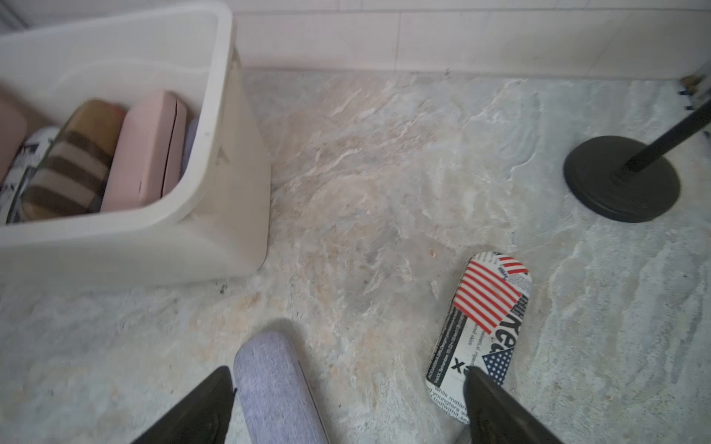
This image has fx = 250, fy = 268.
Given the surface at 82,195 and the surface at 422,71, return the one farther from the camera.
surface at 422,71
When you look at this picture and think about how far things are from the camera, which would you say is nearer, the surface at 460,399 or the surface at 407,44?
surface at 460,399
Which lies at the greater depth: the surface at 50,116 or the surface at 251,356?
surface at 50,116
Compute the depth of the surface at 50,360 in camera coordinates. Answer in centimetres. Digits only.
30.1
